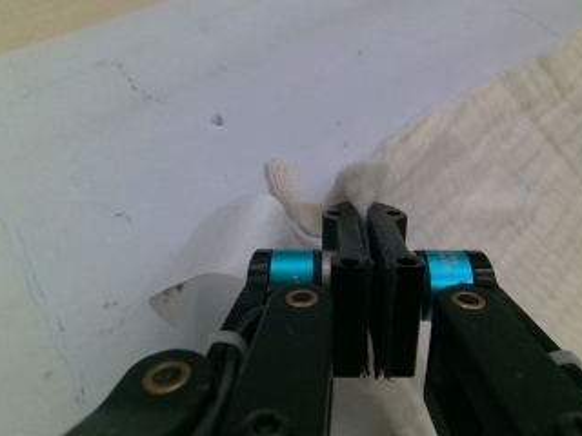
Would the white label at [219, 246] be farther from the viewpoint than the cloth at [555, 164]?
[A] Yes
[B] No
B
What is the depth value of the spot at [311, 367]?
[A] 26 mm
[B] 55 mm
B
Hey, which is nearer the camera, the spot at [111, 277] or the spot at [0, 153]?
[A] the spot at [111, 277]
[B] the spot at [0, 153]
A
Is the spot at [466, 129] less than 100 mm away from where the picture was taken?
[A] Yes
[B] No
B
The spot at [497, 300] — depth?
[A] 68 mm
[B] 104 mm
A
